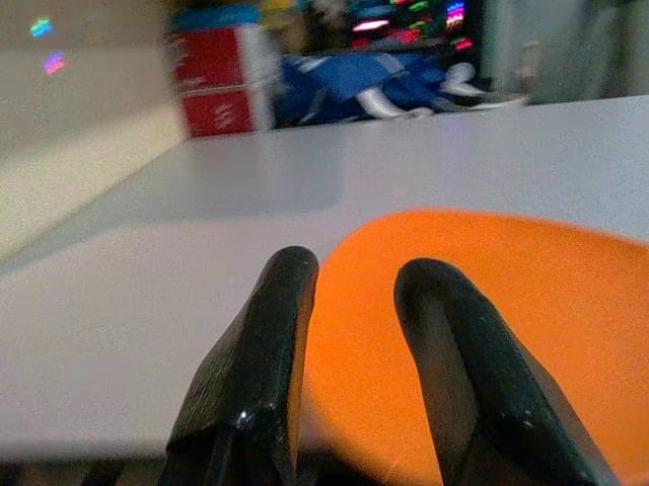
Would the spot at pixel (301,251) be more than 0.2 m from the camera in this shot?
No
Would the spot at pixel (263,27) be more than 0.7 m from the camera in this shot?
Yes
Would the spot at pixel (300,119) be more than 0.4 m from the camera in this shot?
Yes
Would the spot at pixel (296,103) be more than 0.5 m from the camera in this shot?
Yes
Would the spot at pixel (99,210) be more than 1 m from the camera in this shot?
No
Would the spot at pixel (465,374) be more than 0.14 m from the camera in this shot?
No
